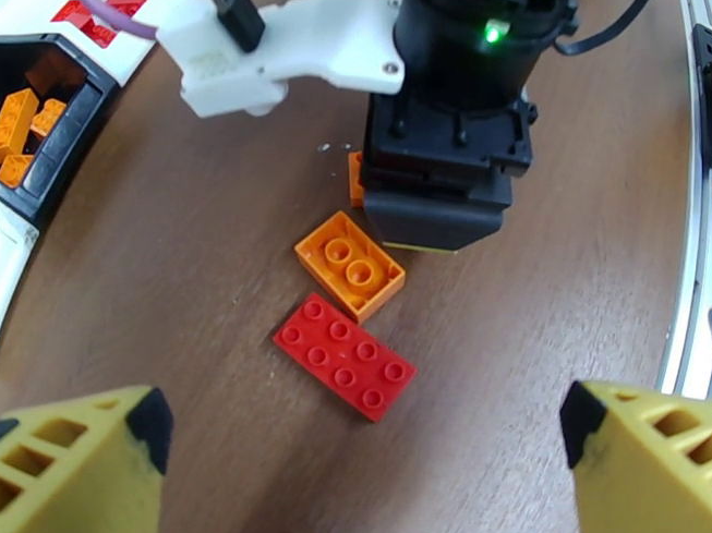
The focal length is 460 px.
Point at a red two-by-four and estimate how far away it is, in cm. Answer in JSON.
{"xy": [345, 358], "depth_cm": 20.4}
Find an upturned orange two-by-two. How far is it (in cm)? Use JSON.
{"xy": [350, 265], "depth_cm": 22.5}
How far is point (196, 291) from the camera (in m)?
0.242
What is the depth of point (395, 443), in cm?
19.8
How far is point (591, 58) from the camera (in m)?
0.325
